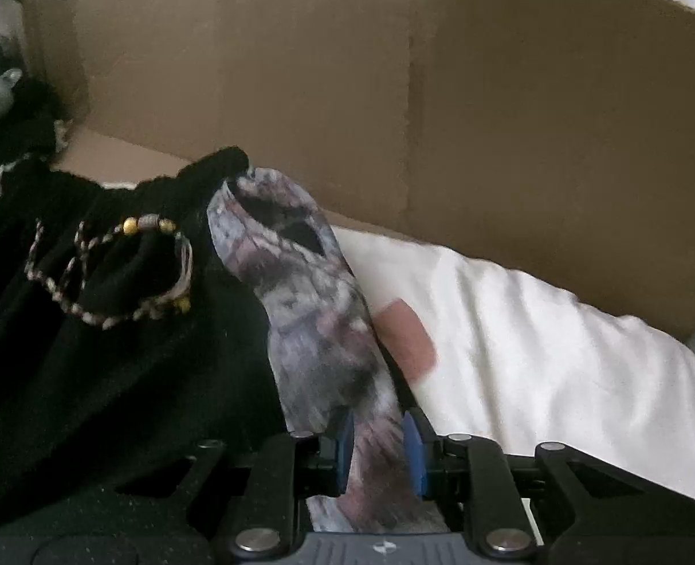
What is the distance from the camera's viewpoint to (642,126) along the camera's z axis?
160 millimetres

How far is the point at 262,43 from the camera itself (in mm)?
281

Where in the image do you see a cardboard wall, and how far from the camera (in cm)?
(449, 116), 22.9 cm

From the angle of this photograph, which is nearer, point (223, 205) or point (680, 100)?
point (680, 100)

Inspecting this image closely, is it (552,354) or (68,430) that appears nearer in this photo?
(68,430)

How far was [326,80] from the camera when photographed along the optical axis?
0.882 feet

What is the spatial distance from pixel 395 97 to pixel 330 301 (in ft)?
0.441

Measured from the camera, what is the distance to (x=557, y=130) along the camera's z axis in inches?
7.58

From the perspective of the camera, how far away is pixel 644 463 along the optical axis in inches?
6.11

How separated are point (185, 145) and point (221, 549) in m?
0.424

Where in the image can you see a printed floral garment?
(317, 328)

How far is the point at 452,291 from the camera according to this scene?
0.244 m

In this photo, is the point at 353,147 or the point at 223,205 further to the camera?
the point at 353,147

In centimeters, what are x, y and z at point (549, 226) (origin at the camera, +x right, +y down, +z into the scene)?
(12.0, -3.5, 23.2)

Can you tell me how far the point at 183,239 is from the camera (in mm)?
254

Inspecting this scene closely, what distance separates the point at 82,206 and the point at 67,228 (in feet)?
0.092

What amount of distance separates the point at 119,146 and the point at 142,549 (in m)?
0.526

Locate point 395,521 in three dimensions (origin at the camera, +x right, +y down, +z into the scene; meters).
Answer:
(0.018, 0.099, 0.155)

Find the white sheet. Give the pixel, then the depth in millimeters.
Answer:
[564, 351], 204 millimeters

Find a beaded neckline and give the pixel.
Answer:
(106, 320)

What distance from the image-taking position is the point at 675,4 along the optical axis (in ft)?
0.359
